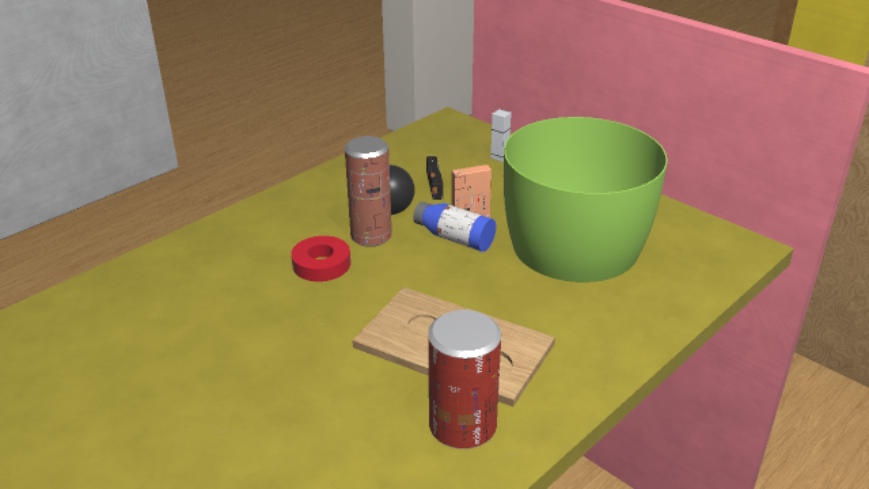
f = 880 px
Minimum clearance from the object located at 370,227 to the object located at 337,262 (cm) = 2.1
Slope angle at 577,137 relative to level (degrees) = 88
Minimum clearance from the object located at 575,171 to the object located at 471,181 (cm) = 2.9
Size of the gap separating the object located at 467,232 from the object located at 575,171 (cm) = 1.5
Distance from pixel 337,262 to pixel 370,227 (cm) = 6.9
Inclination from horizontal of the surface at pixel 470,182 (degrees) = 90
